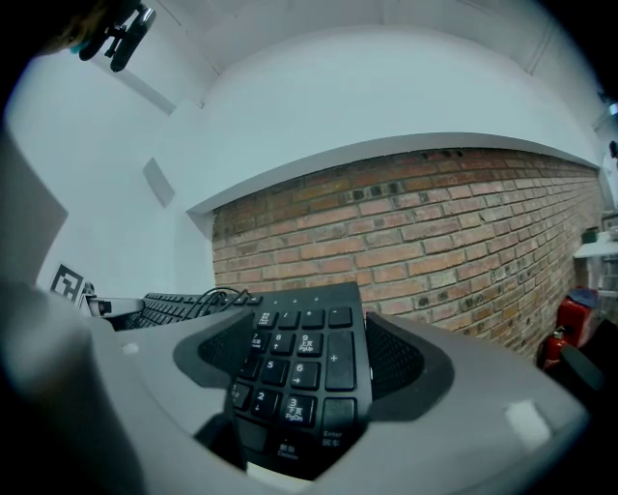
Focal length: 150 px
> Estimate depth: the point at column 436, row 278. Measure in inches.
That's 15.3in.
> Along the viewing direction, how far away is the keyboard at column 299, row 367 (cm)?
Looks like 6.7cm.
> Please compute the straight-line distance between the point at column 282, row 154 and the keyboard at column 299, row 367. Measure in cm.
Around 51.2cm.
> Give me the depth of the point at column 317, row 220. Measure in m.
Roughly 0.529m from the viewpoint.
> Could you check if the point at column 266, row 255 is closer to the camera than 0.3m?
no
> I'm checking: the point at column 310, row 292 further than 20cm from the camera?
no
